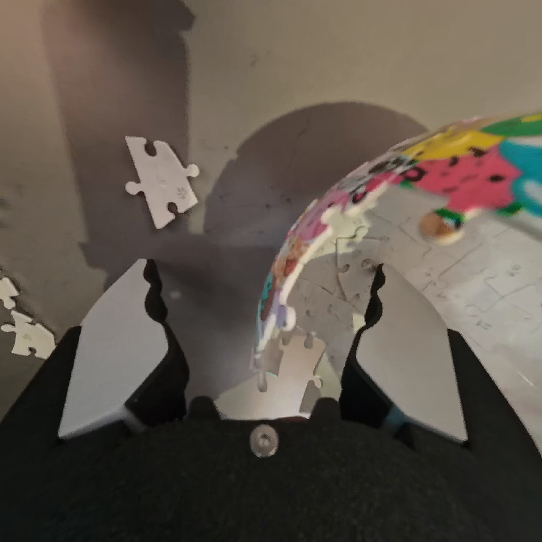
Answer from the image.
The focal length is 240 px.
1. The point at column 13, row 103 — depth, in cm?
9.7 cm
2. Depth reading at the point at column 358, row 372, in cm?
6.7 cm
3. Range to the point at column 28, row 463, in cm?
4.7 cm
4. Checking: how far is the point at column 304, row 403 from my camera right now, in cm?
13.0 cm
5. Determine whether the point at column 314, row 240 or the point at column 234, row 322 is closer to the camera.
the point at column 314, row 240
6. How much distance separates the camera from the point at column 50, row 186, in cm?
11.3 cm
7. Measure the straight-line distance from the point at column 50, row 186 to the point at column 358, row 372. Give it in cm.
15.4 cm
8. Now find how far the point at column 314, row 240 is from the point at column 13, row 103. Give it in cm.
13.8 cm
